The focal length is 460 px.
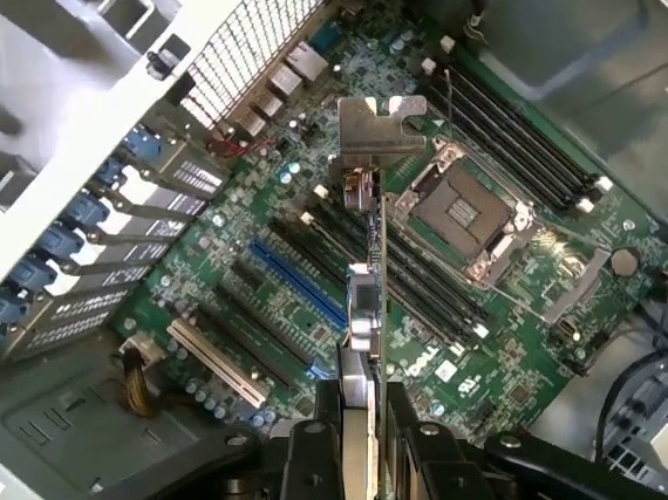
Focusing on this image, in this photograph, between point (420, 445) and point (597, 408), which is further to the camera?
point (597, 408)

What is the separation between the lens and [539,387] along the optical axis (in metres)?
0.34

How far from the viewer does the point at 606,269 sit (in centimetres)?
33.5

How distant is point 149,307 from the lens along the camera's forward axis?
33.4 centimetres

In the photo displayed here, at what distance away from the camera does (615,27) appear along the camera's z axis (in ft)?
0.74

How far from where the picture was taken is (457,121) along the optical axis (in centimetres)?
33.1

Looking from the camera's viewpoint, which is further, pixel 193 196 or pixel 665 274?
pixel 665 274

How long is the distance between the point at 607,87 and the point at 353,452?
255 mm

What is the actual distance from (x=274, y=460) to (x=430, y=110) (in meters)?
0.29

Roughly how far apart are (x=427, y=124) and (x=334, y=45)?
3.45 inches

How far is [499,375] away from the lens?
33.5 cm

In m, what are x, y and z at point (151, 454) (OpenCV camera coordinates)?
(-0.105, 0.119, 0.262)

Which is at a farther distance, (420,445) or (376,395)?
(376,395)

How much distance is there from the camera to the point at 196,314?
12.70 inches

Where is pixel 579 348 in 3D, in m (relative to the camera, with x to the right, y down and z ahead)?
(0.178, 0.072, 0.334)

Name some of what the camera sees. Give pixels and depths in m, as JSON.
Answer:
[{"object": "gpu", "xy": [365, 320], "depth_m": 0.146}, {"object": "motherboard", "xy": [245, 283], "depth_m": 0.334}]

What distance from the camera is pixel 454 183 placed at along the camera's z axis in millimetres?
332

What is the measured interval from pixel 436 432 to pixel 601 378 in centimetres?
30.2
